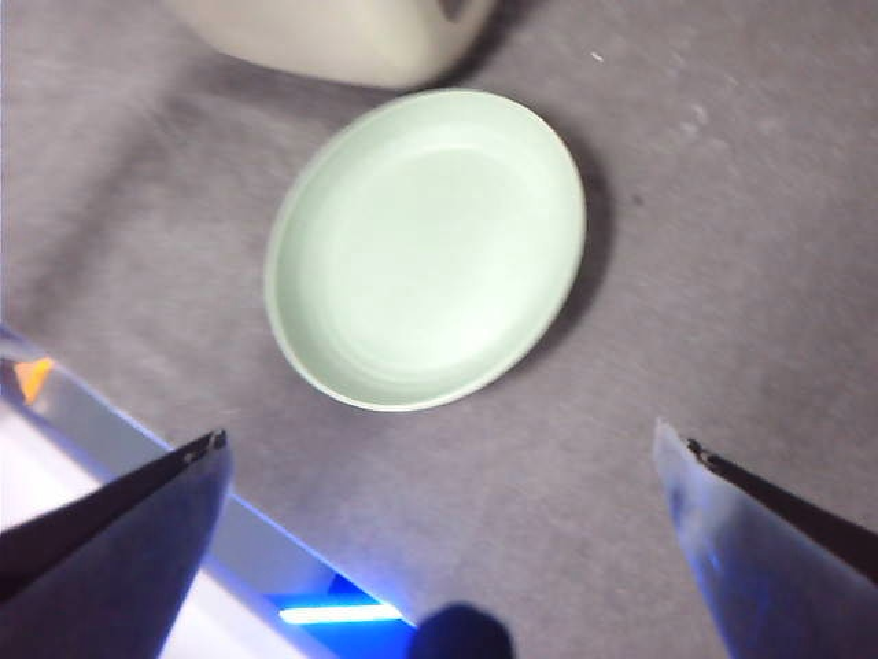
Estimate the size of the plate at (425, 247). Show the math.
Real size ≈ 19.9 cm
Edges: (300, 374), (549, 125)
Apparent size = sqrt((549 - 300)^2 + (374 - 125)^2) = 352 px
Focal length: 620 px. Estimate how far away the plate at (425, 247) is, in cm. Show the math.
Distance = focal length * real size / apparent size = 620 * 19.9 / 352 = 35.1 cm
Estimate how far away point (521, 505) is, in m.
0.316
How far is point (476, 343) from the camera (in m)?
0.346
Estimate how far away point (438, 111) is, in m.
0.382
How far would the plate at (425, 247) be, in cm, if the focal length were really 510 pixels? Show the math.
Distance = focal length * real size / apparent size = 510 * 19.9 / 352 = 28.8 cm
